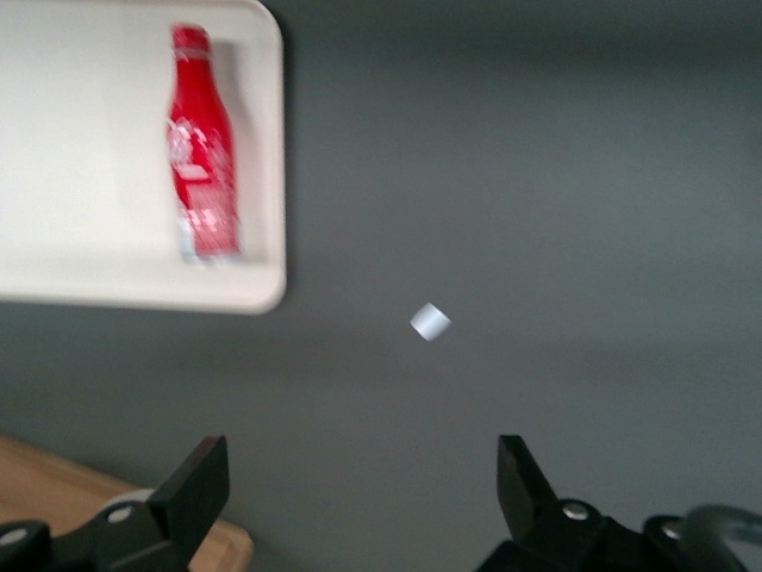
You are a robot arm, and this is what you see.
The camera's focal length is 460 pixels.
[request] Which way is the small white scrap from the fingertips, left or right, and how far? [cm] Round it. Use signs: + is right.
[reply] 5
[request] How much more forward travel do the fingers need to be level with the small white scrap? [cm] Round it.
[reply] 28
